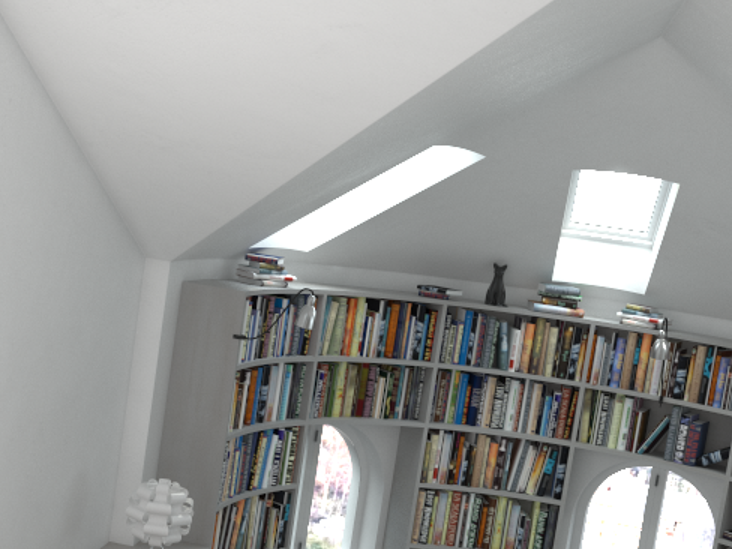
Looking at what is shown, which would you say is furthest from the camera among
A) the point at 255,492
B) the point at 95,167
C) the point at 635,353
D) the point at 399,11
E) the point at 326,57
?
the point at 635,353

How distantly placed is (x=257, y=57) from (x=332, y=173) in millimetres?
1450

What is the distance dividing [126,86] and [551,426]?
175 inches

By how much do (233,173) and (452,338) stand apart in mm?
3213

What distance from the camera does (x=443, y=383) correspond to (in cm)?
836

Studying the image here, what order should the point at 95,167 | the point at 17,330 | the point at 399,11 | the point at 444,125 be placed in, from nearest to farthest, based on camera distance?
1. the point at 399,11
2. the point at 17,330
3. the point at 95,167
4. the point at 444,125

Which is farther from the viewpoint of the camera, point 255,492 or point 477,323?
point 477,323

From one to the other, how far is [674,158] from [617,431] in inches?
77.7

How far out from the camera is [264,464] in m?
7.48

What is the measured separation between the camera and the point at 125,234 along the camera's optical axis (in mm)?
6214

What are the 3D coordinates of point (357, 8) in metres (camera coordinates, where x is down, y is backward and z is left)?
(-0.80, -4.06, 0.03)

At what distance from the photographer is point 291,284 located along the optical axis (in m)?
7.73

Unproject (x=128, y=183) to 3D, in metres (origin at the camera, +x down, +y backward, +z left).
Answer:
(-0.39, -5.72, 1.03)

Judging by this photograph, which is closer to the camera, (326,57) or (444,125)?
(326,57)

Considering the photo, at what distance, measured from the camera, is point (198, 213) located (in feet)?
19.4

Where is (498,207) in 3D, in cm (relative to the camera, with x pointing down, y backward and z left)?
(-38, -781, -76)

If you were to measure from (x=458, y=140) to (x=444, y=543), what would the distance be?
9.42ft

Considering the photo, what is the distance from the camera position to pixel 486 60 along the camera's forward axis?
4.48m

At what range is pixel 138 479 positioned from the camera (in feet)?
21.9

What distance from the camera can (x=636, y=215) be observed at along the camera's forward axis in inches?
834

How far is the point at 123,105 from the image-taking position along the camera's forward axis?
16.4ft

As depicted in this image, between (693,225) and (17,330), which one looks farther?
(693,225)

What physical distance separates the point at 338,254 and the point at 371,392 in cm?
87
